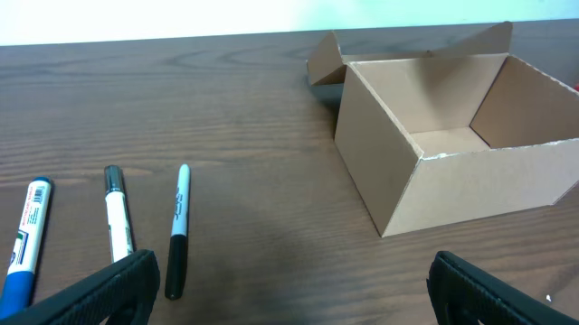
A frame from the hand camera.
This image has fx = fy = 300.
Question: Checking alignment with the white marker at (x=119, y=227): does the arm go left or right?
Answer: To line up with the white marker at (x=119, y=227), the gripper must shift left.

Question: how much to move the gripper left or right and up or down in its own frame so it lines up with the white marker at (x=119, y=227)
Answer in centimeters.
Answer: In the gripper frame, pointing the fingers straight at the white marker at (x=119, y=227) calls for a shift of 14.1 centimetres to the left and 8.1 centimetres down.

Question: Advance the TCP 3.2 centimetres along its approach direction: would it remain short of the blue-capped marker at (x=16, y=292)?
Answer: yes

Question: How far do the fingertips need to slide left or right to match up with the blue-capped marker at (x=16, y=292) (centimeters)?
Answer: Laterally, the blue-capped marker at (x=16, y=292) lies away from the gripper tips by 19.0 centimetres to the left.

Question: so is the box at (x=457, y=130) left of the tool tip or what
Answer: no

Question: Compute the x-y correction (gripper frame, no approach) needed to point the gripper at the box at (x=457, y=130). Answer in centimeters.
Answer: In the gripper's own frame, pointing the fingers straight at the box at (x=457, y=130) calls for a shift of 21.6 centimetres to the right and 5.7 centimetres down.

